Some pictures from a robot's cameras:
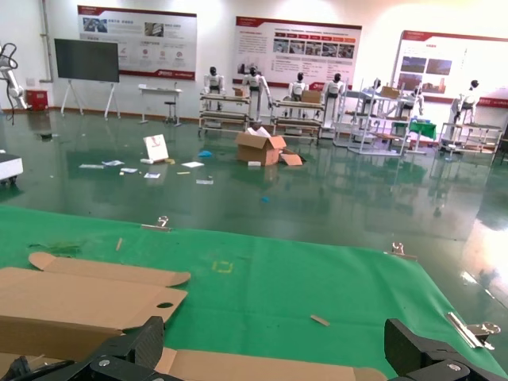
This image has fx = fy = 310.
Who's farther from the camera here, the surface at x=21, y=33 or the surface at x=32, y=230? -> The surface at x=21, y=33
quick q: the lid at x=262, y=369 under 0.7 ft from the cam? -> No
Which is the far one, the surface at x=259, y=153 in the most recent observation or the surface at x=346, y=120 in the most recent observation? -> The surface at x=346, y=120 in the most recent observation
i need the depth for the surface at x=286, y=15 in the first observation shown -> 17.5 ft
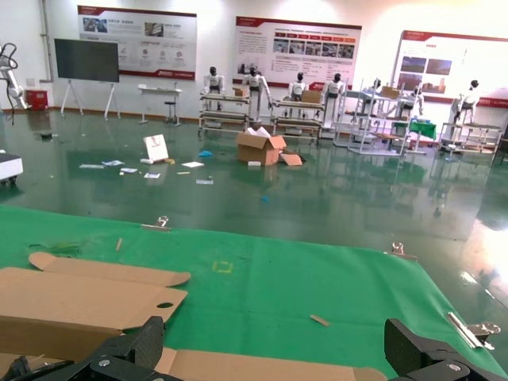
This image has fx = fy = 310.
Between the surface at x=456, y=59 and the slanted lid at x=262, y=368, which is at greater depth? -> The surface at x=456, y=59
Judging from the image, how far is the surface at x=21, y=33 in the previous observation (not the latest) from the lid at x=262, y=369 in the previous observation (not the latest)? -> 24.3 ft
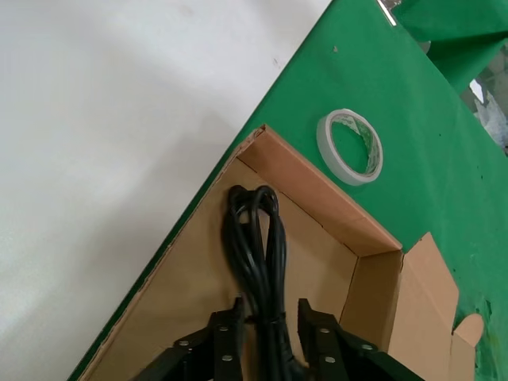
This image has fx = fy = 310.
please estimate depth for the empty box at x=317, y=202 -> 0.9 ft
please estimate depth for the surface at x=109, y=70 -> 0.8 ft
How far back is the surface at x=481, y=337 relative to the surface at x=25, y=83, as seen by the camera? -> 0.7 ft
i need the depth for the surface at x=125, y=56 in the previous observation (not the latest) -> 18.8 ft
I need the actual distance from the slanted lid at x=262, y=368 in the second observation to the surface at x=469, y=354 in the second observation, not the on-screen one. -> 1.0 ft
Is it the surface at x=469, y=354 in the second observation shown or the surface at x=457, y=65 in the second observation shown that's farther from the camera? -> The surface at x=457, y=65 in the second observation shown
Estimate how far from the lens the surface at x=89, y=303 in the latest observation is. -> 0.6 ft
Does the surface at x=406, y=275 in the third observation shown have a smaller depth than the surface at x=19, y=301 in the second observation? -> Yes
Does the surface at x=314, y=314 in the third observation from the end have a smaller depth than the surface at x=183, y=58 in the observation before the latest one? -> Yes
